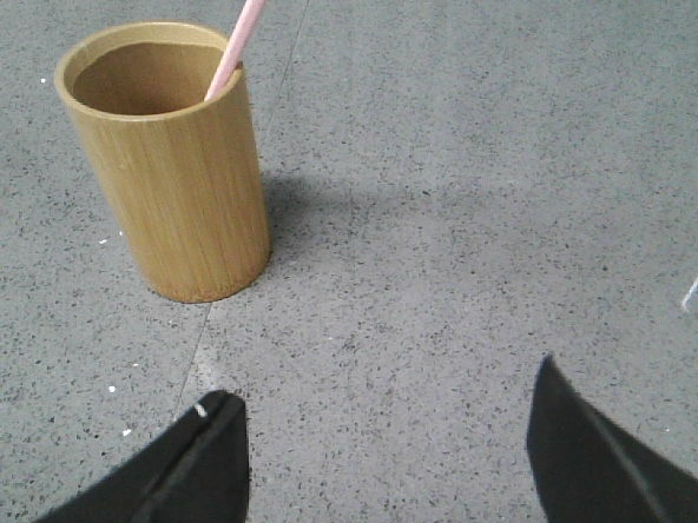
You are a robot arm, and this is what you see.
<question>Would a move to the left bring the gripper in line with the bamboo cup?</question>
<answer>Yes.</answer>
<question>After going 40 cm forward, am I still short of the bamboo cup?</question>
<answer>No.</answer>
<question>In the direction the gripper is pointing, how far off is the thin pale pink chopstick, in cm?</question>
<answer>About 17.6 cm.</answer>
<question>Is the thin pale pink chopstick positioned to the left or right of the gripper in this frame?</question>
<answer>Left.</answer>
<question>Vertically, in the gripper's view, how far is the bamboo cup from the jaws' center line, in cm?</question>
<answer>Up 2.7 cm.</answer>
